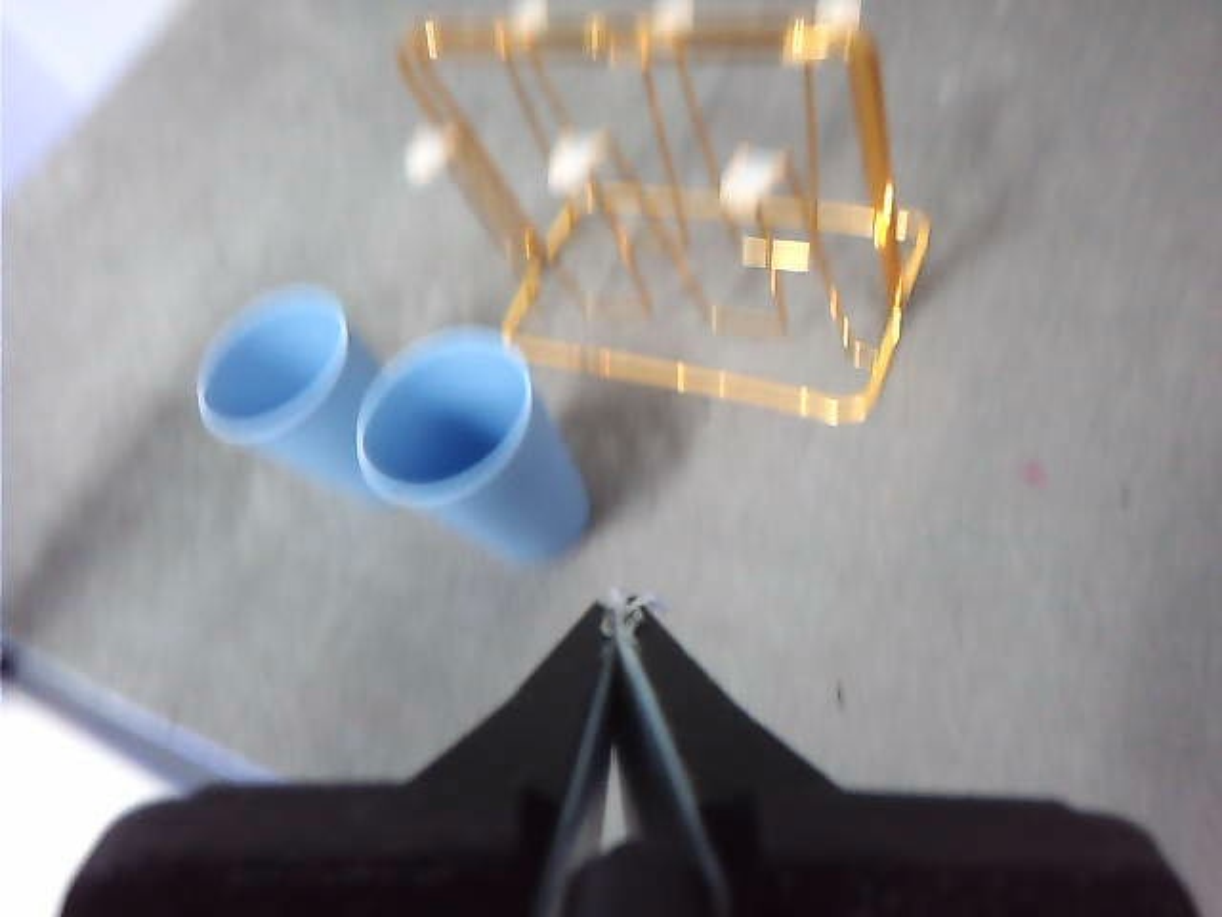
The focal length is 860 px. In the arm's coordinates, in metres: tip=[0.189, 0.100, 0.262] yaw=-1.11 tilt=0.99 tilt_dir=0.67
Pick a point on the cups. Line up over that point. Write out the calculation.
Cups: at (285, 384)
Going straight down, the gripper lands at: (809, 867)
Gap right in the image ≈ -0.249 m
Gap up in the image ≈ 0.239 m
Image right, in the arm's axes = (cos(yaw), sin(yaw)) = (cos(-1.11), sin(-1.11)) = (0.445, -0.896)
Image up, in the arm's axes = (-sin(yaw), cos(yaw)) = (0.896, 0.445)
Move = gap right × image right + gap up × image up = -0.249 × (0.445, -0.896) + 0.239 × (0.896, 0.445) = (0.103, 0.329) m
New position = tip + move = (0.189, 0.100) + (0.103, 0.329) = (0.292, 0.429) m
Length of the move = √(0.103² + 0.329²) = 0.345 m
Lined up before the move (within 0.02 m)? 0.345 ≥ 0.02, so no
